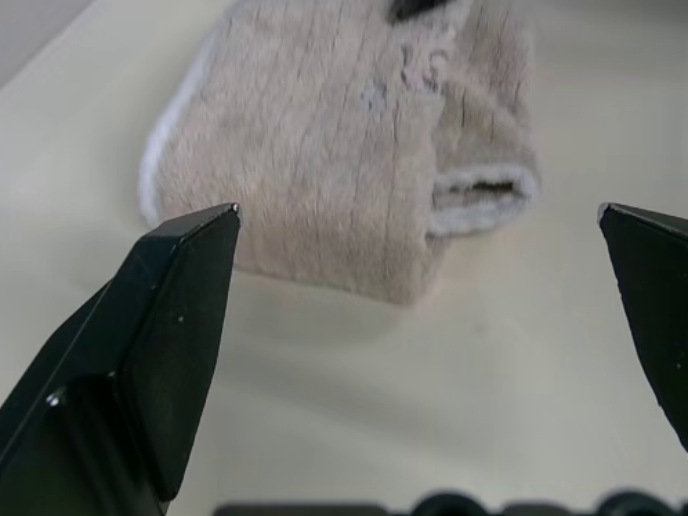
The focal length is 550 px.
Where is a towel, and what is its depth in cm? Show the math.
Location: (366, 139)
Opposite edges: (181, 86), (536, 175)
Apparent size = sqrt((536 - 181)**2 + (175 - 86)**2) = 366 px
Real size ~ 14.7 cm
Depth = focal length * real size / apparent size = 550 * 14.7 / 366 = 22.1 cm
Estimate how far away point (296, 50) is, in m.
0.225
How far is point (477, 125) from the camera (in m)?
0.214
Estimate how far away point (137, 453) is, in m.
0.065
